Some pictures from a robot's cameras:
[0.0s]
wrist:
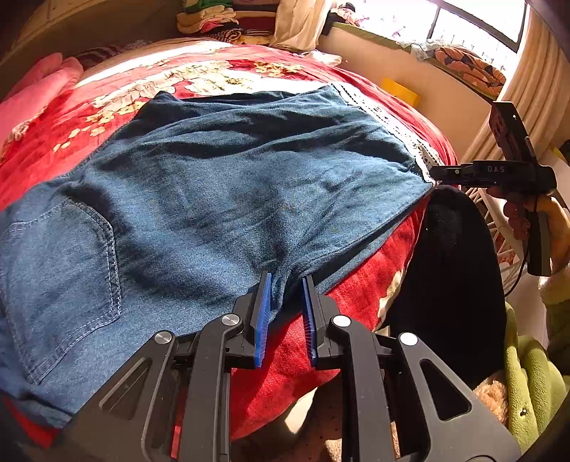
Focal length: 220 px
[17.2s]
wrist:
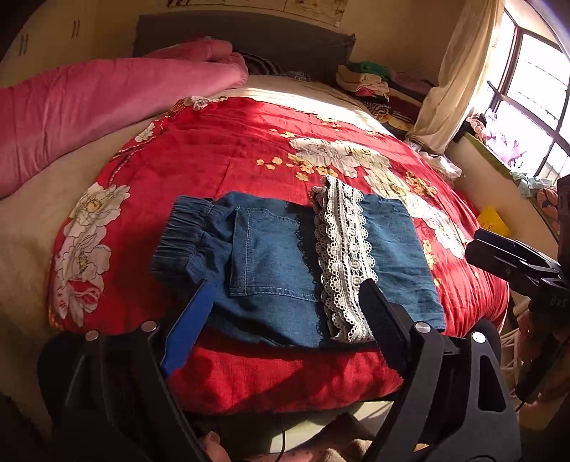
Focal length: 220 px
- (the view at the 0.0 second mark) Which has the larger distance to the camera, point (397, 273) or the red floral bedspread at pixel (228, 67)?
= red floral bedspread at pixel (228, 67)
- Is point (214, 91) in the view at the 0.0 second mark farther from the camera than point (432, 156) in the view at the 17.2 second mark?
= nope
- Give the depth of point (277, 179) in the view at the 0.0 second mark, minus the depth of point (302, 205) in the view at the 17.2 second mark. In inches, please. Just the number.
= -5.5
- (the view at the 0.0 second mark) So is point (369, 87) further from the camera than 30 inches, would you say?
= nope
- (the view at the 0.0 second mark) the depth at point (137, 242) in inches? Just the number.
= 4.2
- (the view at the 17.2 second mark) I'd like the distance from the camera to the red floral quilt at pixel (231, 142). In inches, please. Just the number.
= 15.3
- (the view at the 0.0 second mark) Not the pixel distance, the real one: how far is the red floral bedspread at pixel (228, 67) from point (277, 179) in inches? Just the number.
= 15.0
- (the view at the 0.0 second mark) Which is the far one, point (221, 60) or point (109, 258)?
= point (221, 60)
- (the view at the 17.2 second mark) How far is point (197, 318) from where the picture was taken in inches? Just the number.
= 3.4
